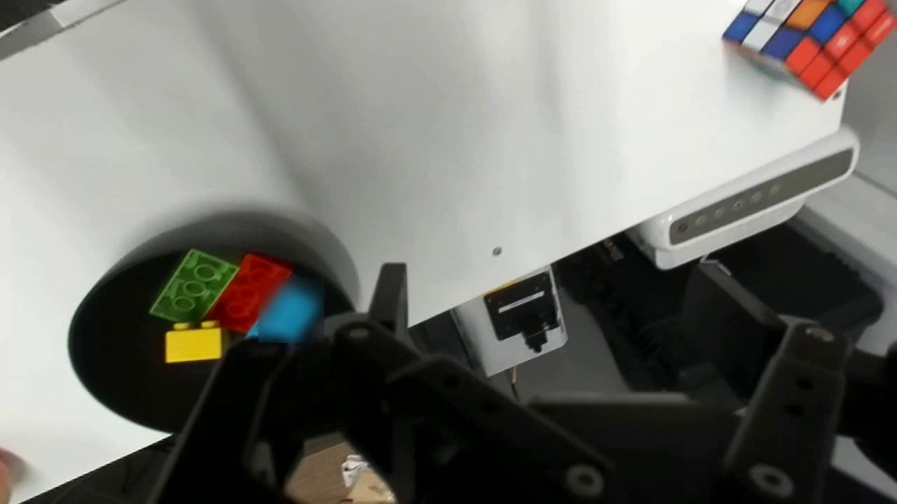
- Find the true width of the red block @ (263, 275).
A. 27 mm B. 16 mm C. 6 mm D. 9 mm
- A
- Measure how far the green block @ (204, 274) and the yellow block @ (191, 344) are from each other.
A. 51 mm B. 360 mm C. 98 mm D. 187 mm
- A
